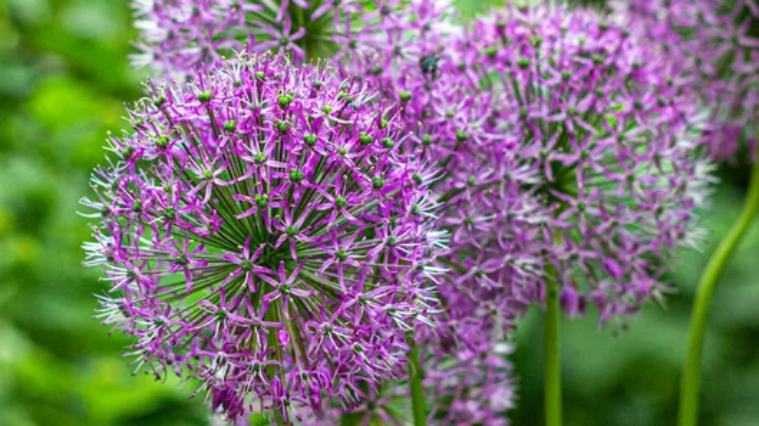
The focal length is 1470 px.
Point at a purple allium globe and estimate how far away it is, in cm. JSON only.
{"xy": [264, 235], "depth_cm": 40.5}
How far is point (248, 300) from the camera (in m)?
0.397
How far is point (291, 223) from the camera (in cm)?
39.7
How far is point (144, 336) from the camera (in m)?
0.399
